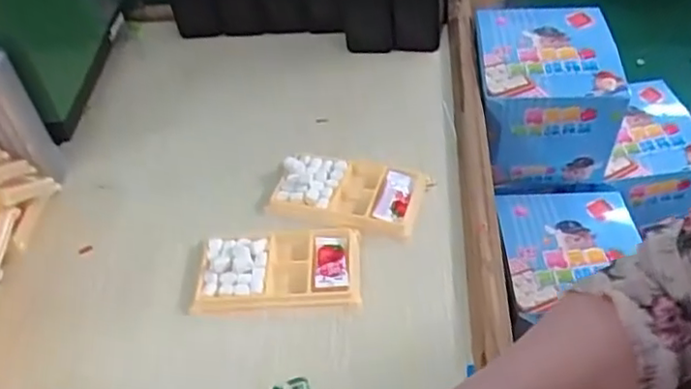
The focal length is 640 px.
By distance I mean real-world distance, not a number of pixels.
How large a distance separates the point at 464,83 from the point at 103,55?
1.381 ft

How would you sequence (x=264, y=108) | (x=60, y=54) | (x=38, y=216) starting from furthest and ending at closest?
(x=264, y=108), (x=60, y=54), (x=38, y=216)

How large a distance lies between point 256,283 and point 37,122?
268mm

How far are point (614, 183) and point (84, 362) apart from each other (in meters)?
0.59

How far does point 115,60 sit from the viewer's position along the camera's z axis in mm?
772

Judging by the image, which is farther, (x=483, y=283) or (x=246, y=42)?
(x=246, y=42)

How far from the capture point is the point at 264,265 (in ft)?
1.75

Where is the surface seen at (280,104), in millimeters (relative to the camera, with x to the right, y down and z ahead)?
(-78, -107, 766)

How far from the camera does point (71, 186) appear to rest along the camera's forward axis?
2.011ft

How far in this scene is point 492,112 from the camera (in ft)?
2.19

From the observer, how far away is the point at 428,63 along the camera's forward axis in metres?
0.73

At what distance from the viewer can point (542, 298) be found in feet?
2.06

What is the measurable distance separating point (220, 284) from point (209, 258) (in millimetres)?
28

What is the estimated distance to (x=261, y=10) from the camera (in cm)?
80.7

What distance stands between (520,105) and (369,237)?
0.741 feet

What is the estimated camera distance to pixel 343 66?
749 millimetres

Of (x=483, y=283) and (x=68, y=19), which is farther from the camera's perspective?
(x=68, y=19)

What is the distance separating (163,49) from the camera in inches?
31.59

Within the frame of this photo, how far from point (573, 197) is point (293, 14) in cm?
40.5

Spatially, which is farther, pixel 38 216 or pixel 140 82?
pixel 140 82

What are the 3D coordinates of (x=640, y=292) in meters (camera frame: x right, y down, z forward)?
(0.157, 0.052, 0.341)

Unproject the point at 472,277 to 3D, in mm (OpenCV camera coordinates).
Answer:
(104, 68, 524)

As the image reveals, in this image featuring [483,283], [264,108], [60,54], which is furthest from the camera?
[264,108]
